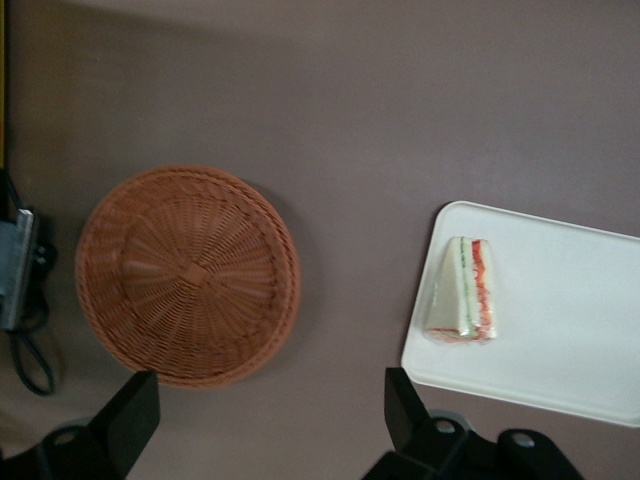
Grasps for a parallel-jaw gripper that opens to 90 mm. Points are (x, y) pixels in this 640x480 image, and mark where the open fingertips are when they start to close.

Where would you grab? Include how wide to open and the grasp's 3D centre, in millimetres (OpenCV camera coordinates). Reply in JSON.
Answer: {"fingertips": [[439, 295], [502, 298]], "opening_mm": 86, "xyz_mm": [200, 70, 523]}

